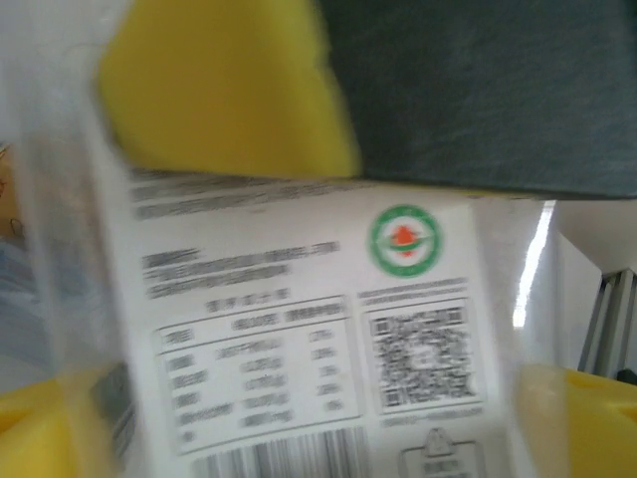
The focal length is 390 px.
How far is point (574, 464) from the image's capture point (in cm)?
7.4

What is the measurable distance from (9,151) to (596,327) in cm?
56.9

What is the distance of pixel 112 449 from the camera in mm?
86

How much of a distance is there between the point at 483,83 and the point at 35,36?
0.42m

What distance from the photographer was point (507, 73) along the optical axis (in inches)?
1.83

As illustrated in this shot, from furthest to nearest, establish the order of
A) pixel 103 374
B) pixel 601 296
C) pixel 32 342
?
pixel 601 296 → pixel 32 342 → pixel 103 374

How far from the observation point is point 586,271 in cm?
51.7

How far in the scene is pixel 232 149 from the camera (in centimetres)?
5.3

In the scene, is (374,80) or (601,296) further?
(601,296)

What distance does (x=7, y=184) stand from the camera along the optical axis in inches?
7.76

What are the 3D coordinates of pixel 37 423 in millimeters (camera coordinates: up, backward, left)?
(-31, -65, 47)

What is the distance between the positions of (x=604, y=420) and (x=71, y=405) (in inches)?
3.76

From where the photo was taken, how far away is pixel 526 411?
0.09 meters

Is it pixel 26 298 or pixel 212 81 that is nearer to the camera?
pixel 212 81

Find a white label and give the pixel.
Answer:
[309, 329]

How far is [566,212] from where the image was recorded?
58.6 cm

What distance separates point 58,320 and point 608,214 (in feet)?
2.17

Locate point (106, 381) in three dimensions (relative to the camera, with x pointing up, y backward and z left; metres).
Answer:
(-0.031, -0.084, 0.046)
